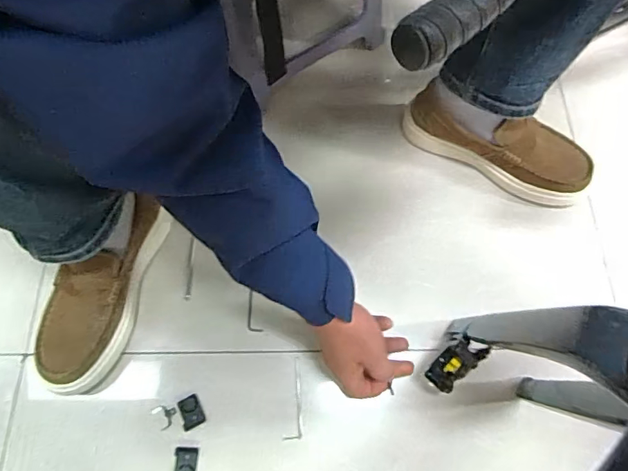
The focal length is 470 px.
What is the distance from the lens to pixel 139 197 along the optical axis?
0.59m

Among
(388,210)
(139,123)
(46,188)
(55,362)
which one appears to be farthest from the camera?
(388,210)

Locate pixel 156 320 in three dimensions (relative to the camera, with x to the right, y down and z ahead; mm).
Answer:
(-205, 108, 622)

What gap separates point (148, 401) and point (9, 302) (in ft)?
0.78

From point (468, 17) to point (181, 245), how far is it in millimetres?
514

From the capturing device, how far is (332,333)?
48.8 cm

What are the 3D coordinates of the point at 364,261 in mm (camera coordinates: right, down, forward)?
(71, 35, 654)

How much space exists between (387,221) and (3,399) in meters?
0.54

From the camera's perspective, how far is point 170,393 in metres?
0.59

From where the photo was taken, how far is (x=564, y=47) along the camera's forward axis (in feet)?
1.60

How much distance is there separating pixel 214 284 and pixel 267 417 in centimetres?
18.1

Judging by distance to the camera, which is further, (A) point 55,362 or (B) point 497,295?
(B) point 497,295

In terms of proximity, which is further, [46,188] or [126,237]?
[126,237]

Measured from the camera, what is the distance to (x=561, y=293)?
2.079 feet

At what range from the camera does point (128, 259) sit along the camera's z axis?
0.57m

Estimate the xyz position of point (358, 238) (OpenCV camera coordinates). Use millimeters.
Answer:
(64, 2, 664)

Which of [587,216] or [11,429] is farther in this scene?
[587,216]

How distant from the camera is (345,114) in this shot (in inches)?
28.44

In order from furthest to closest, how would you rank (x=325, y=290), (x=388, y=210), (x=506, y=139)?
(x=388, y=210) > (x=506, y=139) > (x=325, y=290)

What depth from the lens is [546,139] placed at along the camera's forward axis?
628 mm

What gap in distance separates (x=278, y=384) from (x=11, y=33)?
0.48 meters

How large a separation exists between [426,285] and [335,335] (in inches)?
8.26

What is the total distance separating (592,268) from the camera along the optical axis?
636mm
